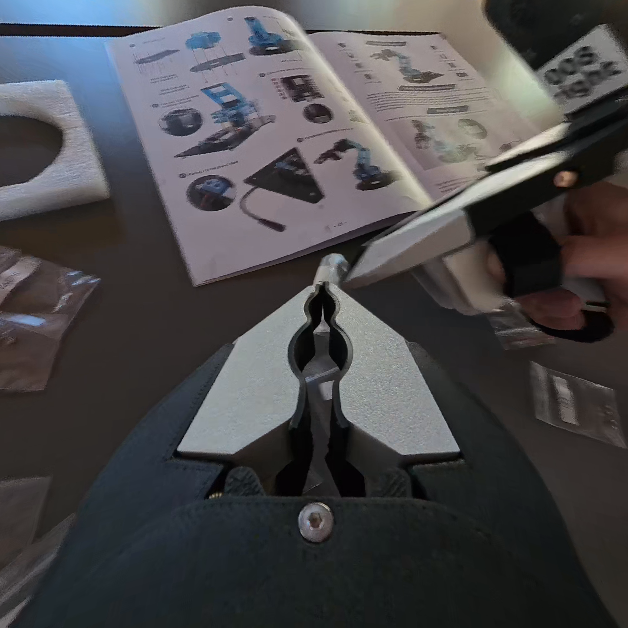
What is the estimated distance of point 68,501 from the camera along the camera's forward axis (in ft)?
0.45

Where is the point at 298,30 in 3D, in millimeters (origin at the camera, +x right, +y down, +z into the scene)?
(-16, -305, 323)

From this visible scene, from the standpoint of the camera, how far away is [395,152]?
275 millimetres

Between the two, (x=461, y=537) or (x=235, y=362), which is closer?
(x=461, y=537)

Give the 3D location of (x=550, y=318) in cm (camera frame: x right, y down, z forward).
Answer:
(13.7, 0.3, 16.6)

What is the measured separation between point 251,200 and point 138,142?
10.4 centimetres

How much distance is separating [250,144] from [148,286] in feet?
0.47

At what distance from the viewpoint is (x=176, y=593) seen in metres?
0.04

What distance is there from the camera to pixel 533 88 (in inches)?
15.42

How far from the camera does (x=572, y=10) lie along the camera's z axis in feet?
0.42

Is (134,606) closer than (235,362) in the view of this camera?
Yes

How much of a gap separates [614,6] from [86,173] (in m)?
0.29

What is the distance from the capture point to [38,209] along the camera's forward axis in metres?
0.20

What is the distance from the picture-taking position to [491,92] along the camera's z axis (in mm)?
367

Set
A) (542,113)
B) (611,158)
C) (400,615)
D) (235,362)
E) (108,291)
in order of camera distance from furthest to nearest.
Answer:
(542,113) → (108,291) → (611,158) → (235,362) → (400,615)

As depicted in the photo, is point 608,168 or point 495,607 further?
point 608,168

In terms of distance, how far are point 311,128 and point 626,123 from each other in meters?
0.20

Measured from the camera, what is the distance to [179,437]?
69mm

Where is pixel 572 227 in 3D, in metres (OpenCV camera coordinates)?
(0.143, -0.048, 0.160)

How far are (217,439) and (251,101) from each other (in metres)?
0.29

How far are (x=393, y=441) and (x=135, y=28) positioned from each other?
44.3 cm

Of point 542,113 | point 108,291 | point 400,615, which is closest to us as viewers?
point 400,615

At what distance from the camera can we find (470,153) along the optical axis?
29.8 centimetres
